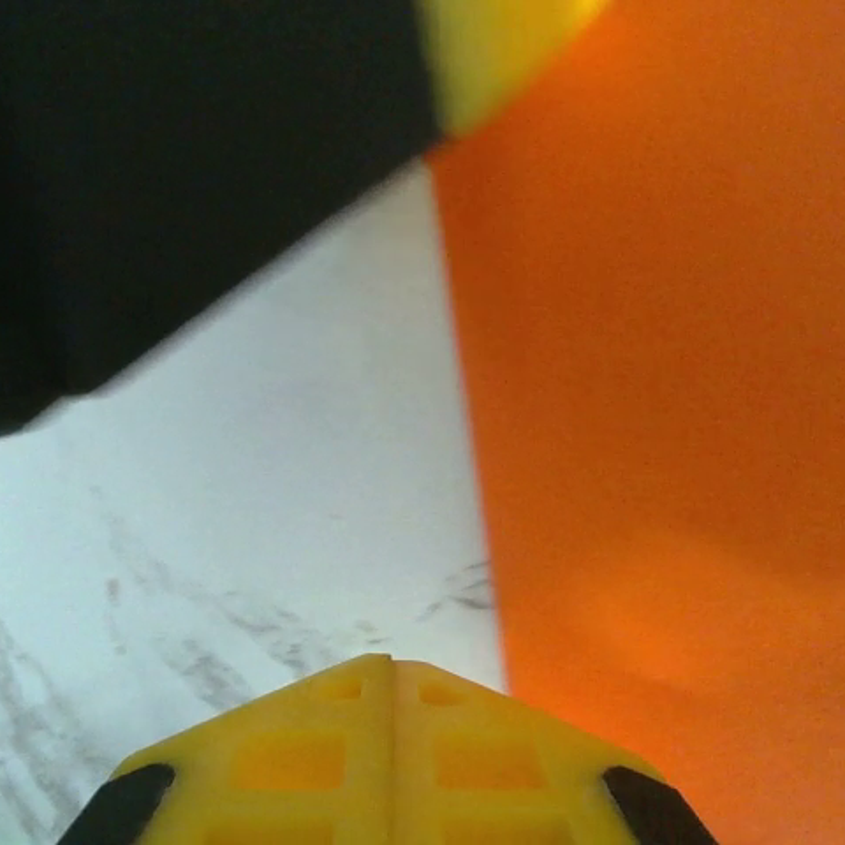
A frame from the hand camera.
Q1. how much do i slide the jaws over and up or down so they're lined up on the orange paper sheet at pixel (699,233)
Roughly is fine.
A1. Correction is 1 inch to the right and 2 inches up.

